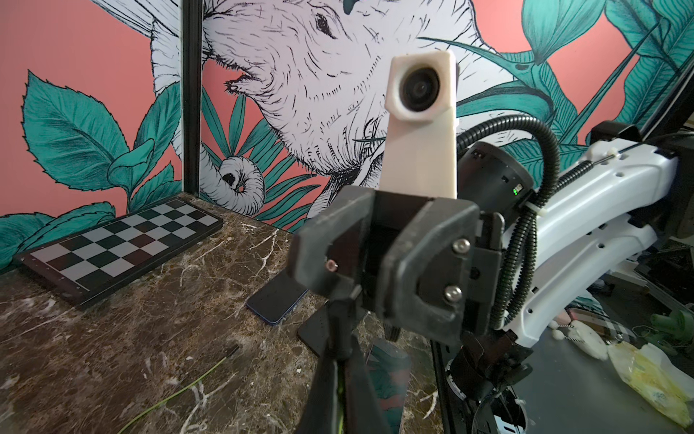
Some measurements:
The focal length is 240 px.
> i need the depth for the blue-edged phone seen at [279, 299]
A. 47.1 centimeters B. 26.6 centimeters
A
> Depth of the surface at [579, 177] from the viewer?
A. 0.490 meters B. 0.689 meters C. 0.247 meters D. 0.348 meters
C
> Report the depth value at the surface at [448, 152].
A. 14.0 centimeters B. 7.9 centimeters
A
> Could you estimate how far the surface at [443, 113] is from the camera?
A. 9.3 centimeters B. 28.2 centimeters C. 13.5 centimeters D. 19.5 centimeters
C
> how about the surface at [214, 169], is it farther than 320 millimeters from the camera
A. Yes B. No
A
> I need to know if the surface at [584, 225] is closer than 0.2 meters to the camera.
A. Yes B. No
B
